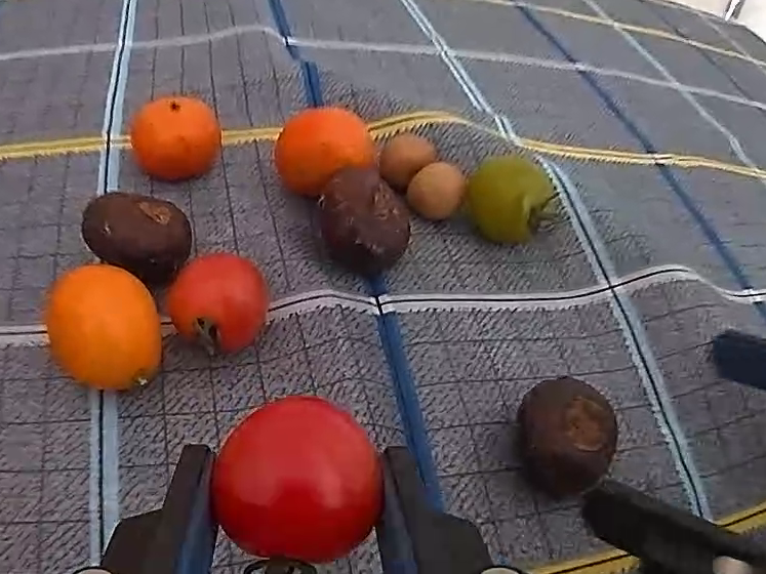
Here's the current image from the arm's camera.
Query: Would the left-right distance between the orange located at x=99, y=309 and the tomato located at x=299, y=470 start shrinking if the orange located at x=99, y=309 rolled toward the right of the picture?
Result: yes
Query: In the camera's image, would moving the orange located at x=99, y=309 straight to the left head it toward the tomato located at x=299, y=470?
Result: no
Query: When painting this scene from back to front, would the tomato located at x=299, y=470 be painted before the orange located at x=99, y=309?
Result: no
